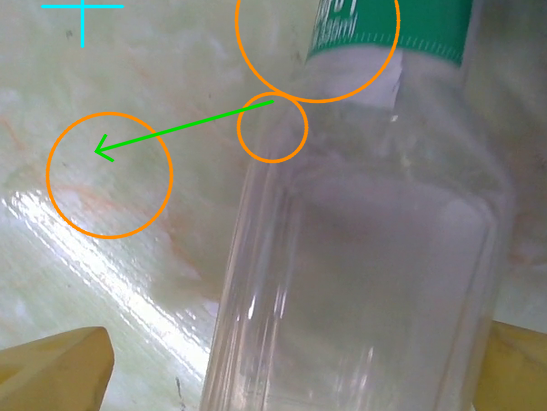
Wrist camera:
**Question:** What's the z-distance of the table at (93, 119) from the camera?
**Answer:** 120 millimeters

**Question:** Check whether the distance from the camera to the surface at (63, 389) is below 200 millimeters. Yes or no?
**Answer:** yes

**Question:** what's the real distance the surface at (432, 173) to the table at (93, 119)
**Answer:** 115 millimeters

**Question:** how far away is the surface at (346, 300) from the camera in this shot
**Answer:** 124 millimeters

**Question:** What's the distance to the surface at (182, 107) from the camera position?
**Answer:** 119 millimeters

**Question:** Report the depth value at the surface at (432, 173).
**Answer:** 114 millimeters

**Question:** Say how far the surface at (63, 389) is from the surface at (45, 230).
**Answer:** 69 millimeters

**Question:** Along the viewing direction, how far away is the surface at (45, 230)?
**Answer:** 126 millimeters

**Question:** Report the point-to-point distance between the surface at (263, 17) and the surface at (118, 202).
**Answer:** 79 millimeters

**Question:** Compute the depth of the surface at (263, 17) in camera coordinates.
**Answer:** 114 millimeters

